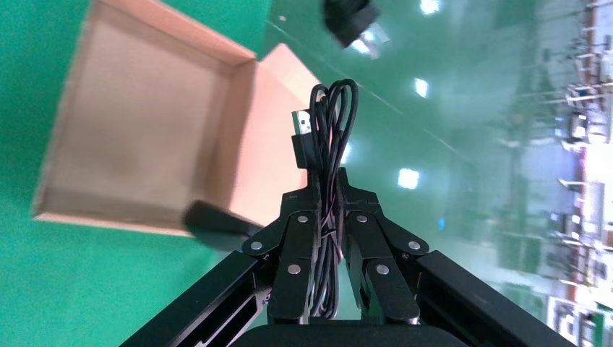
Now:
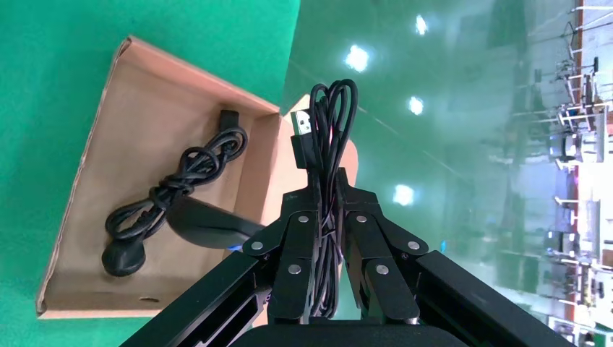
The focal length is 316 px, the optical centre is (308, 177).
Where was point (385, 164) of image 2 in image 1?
[384, 141]
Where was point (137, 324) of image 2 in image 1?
[125, 245]
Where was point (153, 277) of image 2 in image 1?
[140, 205]
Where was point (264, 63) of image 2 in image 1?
[246, 16]
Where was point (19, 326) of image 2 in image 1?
[19, 232]
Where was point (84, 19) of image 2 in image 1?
out of view
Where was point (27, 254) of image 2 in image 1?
[23, 170]
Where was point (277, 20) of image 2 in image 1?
out of view
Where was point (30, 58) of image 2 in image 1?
out of view
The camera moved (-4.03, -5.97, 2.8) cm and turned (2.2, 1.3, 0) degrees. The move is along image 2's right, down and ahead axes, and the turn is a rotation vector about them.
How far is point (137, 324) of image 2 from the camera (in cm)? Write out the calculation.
Same point in image 1: (125, 245)
Lens distortion: small
Corrected for the turn = (125, 245) rotated by (-2.2, -1.3, 0) degrees = (114, 259)
Shift in y = 259 − 324 = -65 px
Pixels from centre = 259 − 177 = 82 px
Depth = (focal length × move down − pixels from centre × move ahead) ÷ shift = (316 × (-5.97) − 82 × 2.8) ÷ (-65) = (-1886.52 − 229.6) ÷ (-65) = -2116.12 ÷ (-65) = 32.6 cm
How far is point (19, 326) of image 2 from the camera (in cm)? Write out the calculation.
Same point in image 1: (19, 232)
Lens distortion: small
Corrected for the turn = (19, 232) rotated by (-2.2, -1.3, 0) degrees = (3, 246)
Shift in y = 246 − 326 = -80 px
Pixels from centre = 246 − 177 = 69 px
Depth = (focal length × move down − pixels from centre × move ahead) ÷ shift = (316 × (-5.97) − 69 × 2.8) ÷ (-80) = (-1886.52 − 193.2) ÷ (-80) = -2079.72 ÷ (-80) = 26.0 cm
